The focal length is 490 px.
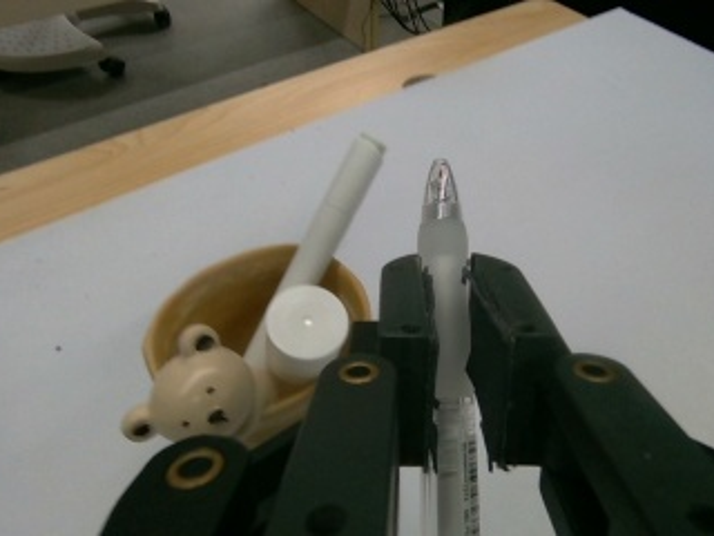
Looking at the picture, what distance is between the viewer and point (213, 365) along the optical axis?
0.133 metres

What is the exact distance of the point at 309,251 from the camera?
0.575 ft

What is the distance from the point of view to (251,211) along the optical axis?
314 millimetres

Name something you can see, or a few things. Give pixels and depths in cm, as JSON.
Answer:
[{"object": "white marker", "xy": [340, 211], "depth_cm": 17.1}, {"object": "tan cup", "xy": [199, 302], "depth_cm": 18.5}, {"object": "white round cap", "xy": [306, 324], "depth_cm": 14.5}, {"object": "frosted pen", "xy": [442, 240], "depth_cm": 9.9}]

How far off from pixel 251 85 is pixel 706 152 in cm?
144.6

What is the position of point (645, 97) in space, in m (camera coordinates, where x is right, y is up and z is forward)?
(0.247, 0.146, 0.393)

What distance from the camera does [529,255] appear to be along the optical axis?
0.287m

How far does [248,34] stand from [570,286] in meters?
1.805

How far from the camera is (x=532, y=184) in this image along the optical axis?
327 mm

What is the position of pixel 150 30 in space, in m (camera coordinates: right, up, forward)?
(-0.740, 0.857, 1.800)

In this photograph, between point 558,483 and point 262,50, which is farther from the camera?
point 262,50

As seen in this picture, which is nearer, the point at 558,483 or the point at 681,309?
the point at 558,483

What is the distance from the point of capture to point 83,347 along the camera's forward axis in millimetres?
256

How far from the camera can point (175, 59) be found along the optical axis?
1670 millimetres

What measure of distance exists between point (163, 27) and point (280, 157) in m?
1.782

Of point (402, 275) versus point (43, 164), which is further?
point (43, 164)

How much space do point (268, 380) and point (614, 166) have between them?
0.304m

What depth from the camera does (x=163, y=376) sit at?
0.442 ft
